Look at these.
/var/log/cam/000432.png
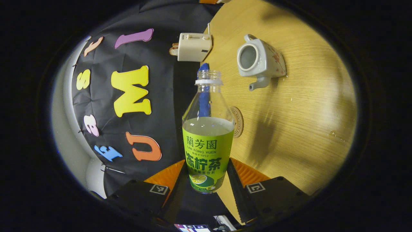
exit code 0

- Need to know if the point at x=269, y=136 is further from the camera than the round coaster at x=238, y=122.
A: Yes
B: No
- B
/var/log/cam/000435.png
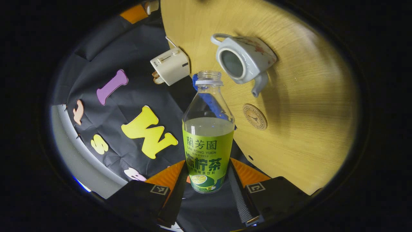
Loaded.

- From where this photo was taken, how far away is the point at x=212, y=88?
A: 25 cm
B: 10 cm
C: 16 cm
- B
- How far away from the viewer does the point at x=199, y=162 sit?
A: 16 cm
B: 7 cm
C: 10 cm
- C
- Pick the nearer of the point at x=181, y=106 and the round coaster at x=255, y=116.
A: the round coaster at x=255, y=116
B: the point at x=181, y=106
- A
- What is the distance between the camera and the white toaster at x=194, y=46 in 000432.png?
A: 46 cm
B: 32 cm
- B
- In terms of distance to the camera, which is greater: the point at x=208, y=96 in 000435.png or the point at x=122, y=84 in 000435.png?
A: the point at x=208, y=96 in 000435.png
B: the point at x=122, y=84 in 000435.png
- B
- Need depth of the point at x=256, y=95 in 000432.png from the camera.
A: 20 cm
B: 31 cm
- A
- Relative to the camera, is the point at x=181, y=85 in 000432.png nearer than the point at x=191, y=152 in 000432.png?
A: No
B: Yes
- A
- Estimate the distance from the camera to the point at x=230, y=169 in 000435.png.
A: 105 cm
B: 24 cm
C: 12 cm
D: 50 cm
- C
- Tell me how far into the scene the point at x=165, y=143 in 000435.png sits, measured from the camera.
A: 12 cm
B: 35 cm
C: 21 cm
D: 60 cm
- D
